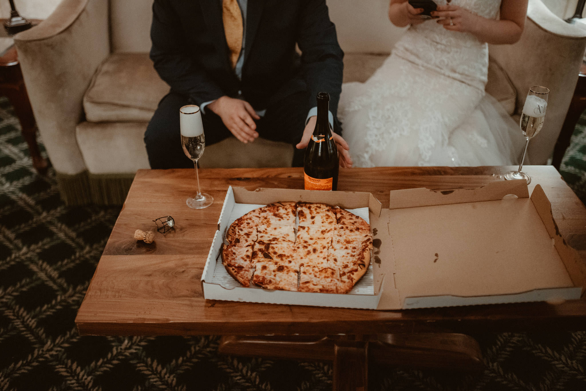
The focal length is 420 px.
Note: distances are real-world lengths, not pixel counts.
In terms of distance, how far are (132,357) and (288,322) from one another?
0.81 metres

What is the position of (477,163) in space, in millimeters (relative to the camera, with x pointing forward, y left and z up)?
(1614, -701, 122)

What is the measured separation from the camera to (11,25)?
2.27 meters

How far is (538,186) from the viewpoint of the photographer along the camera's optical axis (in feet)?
3.24

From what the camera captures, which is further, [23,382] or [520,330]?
[23,382]

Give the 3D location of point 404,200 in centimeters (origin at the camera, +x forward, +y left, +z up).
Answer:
(102, -27, -1)

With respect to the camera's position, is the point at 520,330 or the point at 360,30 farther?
the point at 360,30

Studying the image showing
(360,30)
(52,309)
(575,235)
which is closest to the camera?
(575,235)

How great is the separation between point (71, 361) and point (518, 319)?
4.28 feet

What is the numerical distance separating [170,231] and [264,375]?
59cm

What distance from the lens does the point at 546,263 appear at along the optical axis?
86 cm

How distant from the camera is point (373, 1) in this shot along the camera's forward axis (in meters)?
2.21

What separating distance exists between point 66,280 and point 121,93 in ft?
2.75

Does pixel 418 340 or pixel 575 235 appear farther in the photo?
pixel 418 340

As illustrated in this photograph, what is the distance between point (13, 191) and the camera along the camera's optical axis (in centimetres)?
215

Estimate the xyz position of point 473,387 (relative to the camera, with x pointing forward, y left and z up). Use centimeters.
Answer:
(129, -55, -58)

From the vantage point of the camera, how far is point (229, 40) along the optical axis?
5.39 feet

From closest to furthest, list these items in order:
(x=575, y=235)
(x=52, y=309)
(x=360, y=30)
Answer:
1. (x=575, y=235)
2. (x=52, y=309)
3. (x=360, y=30)

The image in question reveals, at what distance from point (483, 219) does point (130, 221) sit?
2.83ft

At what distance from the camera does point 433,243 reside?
926 millimetres

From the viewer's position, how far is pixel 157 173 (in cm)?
128

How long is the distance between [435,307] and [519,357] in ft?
2.47

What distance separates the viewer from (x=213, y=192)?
120 centimetres
